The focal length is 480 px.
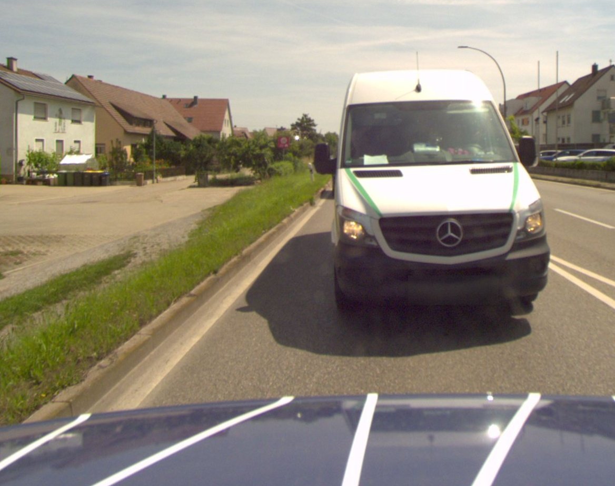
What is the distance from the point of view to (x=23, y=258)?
36.3 feet

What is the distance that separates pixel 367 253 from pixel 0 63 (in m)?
45.8

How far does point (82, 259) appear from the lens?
1077 centimetres

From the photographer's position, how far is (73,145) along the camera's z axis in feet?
142

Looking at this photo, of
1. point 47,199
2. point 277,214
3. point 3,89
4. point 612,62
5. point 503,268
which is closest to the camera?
point 503,268

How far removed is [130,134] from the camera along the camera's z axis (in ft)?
174

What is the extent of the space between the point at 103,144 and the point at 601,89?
56.4 metres

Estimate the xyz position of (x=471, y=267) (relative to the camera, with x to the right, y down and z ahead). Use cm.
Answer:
(131, 19, 373)

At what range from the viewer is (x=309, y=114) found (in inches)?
2996

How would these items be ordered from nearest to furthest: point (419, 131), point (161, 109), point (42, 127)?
1. point (419, 131)
2. point (42, 127)
3. point (161, 109)

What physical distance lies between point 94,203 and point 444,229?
23031 millimetres

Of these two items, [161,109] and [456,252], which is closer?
[456,252]

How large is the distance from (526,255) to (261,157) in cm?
2990

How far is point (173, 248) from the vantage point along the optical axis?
11.5m

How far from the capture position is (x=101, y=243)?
12664mm

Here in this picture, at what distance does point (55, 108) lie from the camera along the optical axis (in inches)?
1586

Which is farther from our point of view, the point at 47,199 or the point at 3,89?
the point at 3,89

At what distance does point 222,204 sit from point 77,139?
28742mm

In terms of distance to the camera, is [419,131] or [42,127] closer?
[419,131]

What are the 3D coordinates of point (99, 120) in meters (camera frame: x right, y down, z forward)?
(-21.23, -12.97, 52.04)

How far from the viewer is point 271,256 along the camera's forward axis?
8.07 metres

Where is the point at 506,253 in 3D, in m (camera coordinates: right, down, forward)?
(1.61, 0.09, 3.73)

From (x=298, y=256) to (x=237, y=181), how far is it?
2650cm
